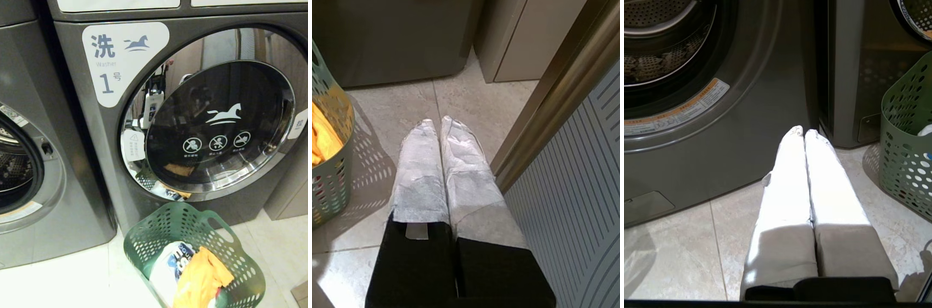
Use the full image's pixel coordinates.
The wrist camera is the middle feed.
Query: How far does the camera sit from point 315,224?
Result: Roughly 62.0 cm from the viewpoint.
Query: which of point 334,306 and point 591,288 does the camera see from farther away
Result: That would be point 334,306.
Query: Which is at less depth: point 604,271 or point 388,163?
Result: Point 604,271, it seems.
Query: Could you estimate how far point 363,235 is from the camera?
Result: Estimated at 67.7 cm.
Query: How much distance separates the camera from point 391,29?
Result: The depth is 67.4 cm.
